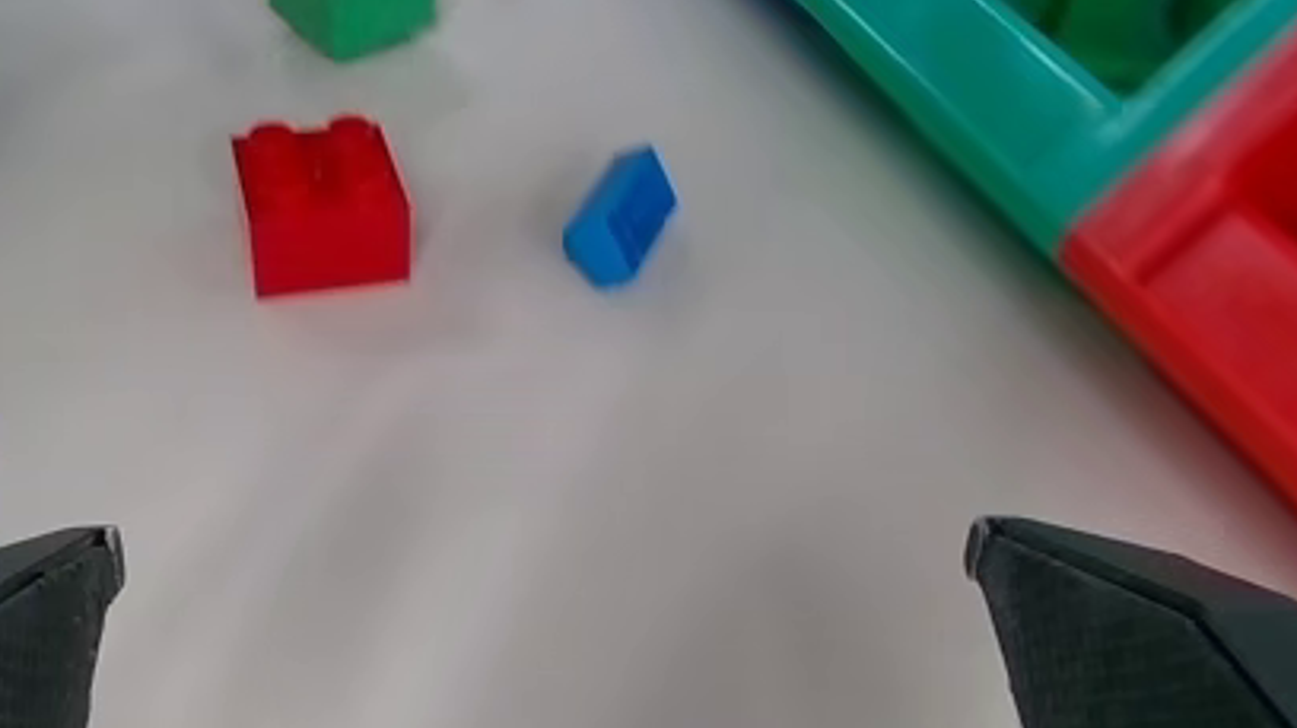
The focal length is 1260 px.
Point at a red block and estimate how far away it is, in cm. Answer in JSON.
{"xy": [325, 195], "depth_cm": 24.0}
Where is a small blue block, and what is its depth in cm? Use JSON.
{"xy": [627, 208], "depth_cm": 25.2}
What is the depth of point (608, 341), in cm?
24.6
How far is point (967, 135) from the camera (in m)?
0.248
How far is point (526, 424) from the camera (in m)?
0.229
